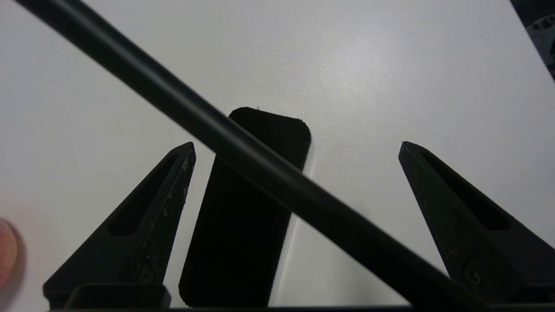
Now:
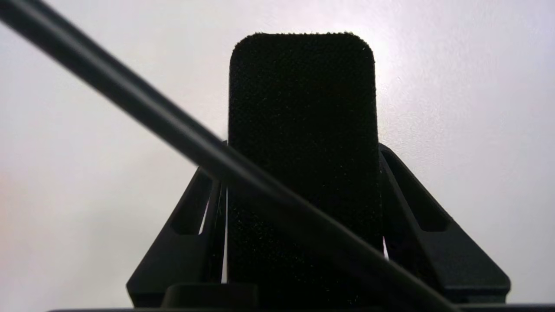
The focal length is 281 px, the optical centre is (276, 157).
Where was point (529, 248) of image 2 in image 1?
hidden
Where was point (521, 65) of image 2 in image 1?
[445, 89]
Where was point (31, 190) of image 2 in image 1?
[52, 223]
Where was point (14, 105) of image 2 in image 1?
[36, 155]
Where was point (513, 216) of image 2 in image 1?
hidden
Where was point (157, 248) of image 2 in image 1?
on the gripper
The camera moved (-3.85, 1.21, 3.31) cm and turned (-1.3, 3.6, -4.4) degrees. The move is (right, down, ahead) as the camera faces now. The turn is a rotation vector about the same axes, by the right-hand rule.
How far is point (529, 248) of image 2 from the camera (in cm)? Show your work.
Match in image 1: hidden, so can't triangulate
Estimated depth ≈ 15.7 cm
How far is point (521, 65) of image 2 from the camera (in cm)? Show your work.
Match in image 1: (445, 89)
Lens distortion: small
Corrected for the turn = (445, 89) rotated by (1.3, -3.6, 4.4) degrees = (427, 97)
Shift in x = 427 − 521 = -94 px
Pixels from centre = 427 − 276 = 151 px
Depth = (focal length × move right − pixels from centre × move ahead) ÷ shift = (281 × (-3.85) − 151 × 3.31) ÷ (-94) = (-1081.85 − 499.81) ÷ (-94) = -1581.66 ÷ (-94) = 16.8 cm
